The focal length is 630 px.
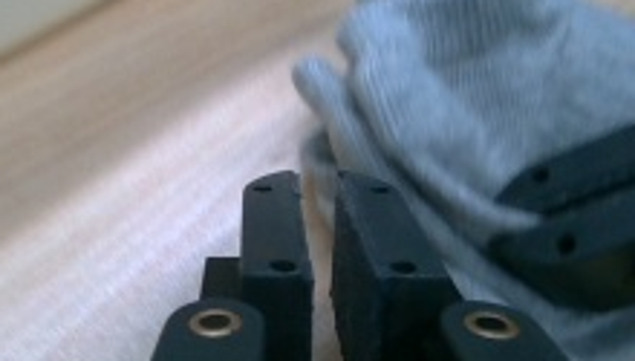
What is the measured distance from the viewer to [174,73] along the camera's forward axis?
15.0 centimetres

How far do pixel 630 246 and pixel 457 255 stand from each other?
2.4 centimetres

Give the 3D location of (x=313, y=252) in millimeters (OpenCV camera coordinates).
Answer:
(-1, 13, 115)

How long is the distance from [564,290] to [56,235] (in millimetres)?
91

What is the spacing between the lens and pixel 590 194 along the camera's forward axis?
0.091 m

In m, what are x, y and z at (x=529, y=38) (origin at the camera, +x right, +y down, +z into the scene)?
(0.036, -0.024, 0.112)

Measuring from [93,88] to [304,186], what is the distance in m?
0.057

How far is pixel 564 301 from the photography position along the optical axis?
9.2 centimetres

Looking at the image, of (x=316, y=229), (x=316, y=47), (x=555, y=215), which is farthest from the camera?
(x=316, y=47)

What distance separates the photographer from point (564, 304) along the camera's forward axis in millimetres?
93

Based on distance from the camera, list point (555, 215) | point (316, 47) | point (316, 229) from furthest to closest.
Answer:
point (316, 47) > point (316, 229) > point (555, 215)

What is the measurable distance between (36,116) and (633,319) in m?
0.123

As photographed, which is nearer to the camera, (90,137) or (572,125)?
(572,125)

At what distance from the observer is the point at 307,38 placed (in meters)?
0.164

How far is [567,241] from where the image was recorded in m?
0.088

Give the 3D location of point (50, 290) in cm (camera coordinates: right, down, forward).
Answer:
(-5.0, 2.1, 11.3)

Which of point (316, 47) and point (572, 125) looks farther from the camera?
point (316, 47)

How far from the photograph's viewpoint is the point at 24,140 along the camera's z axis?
0.132 m

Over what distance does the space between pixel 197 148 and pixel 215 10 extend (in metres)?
0.047

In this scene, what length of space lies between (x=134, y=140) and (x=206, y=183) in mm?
20

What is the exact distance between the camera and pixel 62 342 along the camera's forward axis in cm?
10.8

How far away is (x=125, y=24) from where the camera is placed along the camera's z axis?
15.8 centimetres

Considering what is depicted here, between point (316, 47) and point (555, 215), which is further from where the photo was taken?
point (316, 47)
